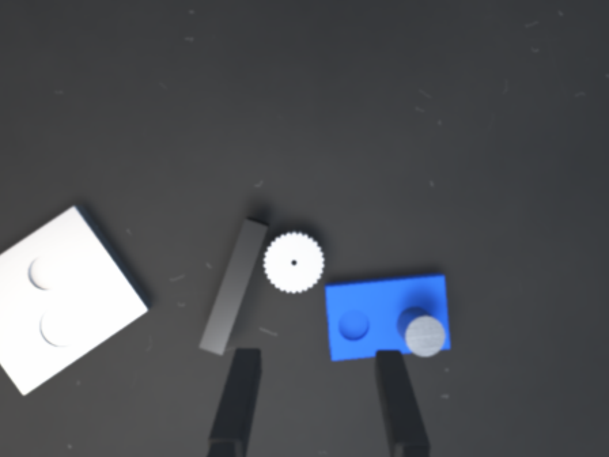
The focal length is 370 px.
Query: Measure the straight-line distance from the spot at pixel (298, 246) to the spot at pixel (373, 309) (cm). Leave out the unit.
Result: 7
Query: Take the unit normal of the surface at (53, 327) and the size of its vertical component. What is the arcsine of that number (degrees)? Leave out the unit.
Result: 90
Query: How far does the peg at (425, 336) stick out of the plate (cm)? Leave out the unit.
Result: 2
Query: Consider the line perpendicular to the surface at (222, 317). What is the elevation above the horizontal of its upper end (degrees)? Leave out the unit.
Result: 90
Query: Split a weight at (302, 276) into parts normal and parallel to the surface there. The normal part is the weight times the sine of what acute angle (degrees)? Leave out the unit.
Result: 90
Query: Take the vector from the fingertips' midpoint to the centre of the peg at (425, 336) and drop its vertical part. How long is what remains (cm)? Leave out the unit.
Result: 9
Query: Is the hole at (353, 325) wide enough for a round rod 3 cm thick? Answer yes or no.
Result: No
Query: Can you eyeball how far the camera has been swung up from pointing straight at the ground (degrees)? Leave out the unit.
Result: 6
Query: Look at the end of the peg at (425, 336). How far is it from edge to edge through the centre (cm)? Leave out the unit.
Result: 3
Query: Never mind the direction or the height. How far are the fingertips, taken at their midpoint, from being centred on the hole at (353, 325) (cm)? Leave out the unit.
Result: 5
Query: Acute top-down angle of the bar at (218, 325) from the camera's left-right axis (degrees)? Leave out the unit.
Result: 70
